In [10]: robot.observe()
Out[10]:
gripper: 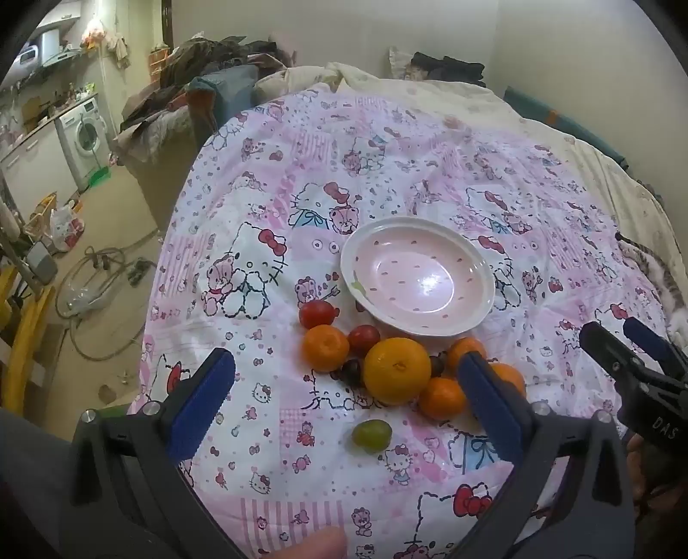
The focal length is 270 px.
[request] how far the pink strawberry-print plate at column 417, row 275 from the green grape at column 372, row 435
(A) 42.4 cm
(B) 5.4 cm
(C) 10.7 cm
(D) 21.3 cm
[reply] (D) 21.3 cm
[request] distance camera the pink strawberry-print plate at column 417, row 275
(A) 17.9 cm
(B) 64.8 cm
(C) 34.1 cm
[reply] (C) 34.1 cm
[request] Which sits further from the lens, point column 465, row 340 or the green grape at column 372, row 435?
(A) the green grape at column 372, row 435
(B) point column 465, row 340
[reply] (B) point column 465, row 340
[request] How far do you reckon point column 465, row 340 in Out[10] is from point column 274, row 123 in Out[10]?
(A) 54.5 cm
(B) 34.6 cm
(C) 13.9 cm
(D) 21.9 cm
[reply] (A) 54.5 cm
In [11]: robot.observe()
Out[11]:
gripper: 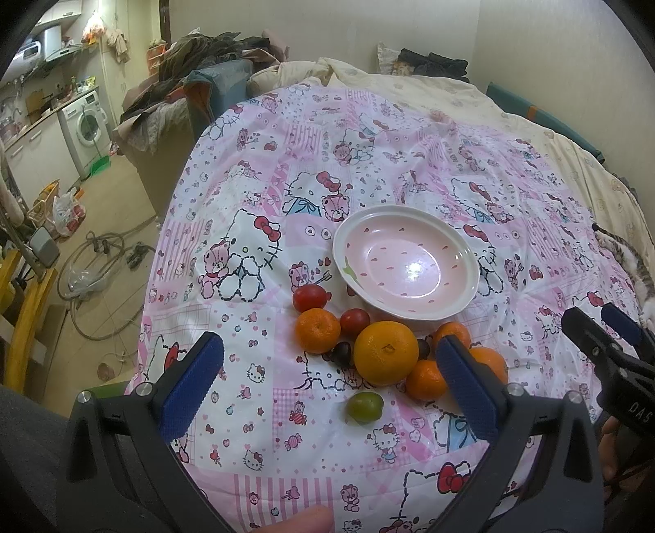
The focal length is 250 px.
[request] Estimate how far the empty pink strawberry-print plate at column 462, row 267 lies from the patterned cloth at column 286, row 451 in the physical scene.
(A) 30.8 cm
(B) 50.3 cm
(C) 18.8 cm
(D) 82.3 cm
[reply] (A) 30.8 cm
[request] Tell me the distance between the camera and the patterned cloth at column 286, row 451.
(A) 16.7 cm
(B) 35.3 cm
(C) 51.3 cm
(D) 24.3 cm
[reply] (A) 16.7 cm
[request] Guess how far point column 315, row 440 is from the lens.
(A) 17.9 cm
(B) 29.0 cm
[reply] (A) 17.9 cm
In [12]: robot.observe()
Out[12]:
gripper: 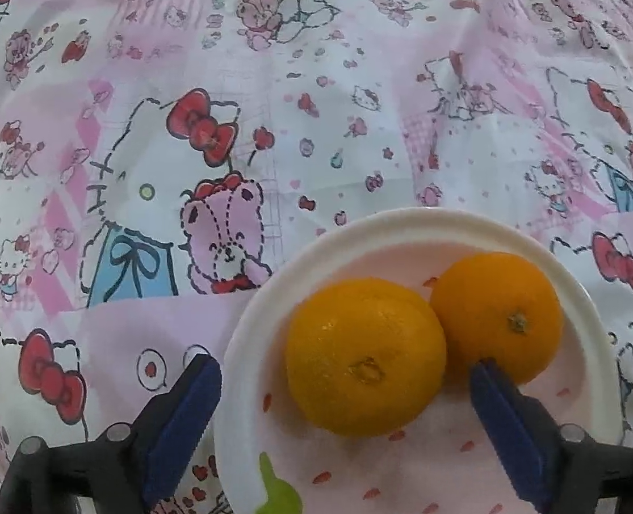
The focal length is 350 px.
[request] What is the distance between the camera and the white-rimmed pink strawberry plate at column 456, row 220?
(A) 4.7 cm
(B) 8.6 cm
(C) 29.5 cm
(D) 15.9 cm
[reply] (D) 15.9 cm
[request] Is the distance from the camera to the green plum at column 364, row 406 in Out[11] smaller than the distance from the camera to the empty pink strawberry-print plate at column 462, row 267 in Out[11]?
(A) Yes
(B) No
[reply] (A) Yes
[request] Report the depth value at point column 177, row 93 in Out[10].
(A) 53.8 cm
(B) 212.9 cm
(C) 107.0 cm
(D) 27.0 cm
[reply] (A) 53.8 cm
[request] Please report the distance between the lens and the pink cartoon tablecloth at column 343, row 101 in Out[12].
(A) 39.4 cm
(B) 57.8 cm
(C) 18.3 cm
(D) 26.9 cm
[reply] (C) 18.3 cm
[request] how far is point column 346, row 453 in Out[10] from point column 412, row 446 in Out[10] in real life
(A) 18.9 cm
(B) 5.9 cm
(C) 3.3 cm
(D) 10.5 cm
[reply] (B) 5.9 cm
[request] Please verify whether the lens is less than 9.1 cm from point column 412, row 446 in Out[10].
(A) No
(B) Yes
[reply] (A) No
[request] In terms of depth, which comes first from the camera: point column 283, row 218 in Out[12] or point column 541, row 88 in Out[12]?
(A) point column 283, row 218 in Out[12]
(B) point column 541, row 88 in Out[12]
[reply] (A) point column 283, row 218 in Out[12]
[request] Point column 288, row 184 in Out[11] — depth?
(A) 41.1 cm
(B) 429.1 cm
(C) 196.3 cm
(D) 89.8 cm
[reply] (A) 41.1 cm
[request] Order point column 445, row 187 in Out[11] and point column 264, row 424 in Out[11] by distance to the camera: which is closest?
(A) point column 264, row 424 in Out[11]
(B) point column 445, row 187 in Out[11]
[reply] (A) point column 264, row 424 in Out[11]
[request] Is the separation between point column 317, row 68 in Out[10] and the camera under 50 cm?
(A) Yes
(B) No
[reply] (B) No
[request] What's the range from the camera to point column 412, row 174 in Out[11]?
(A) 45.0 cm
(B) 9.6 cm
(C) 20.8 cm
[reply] (A) 45.0 cm
